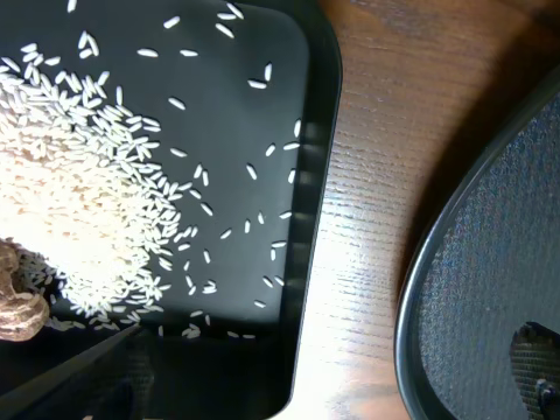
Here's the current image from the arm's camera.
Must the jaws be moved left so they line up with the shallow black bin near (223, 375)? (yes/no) Yes.
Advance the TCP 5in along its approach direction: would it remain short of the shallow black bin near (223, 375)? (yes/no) No.
